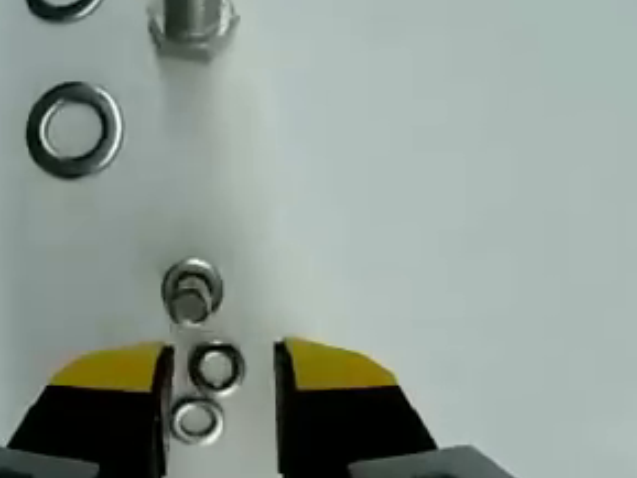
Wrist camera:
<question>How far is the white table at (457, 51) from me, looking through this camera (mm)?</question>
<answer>192 mm.</answer>
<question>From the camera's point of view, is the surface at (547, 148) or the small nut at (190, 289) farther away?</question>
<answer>The surface at (547, 148).</answer>
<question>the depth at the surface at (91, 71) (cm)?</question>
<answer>15.0 cm.</answer>
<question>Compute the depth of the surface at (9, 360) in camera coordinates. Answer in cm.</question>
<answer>13.8 cm.</answer>
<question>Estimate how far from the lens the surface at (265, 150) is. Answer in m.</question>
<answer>0.166 m.</answer>
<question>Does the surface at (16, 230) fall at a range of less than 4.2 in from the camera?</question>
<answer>No.</answer>
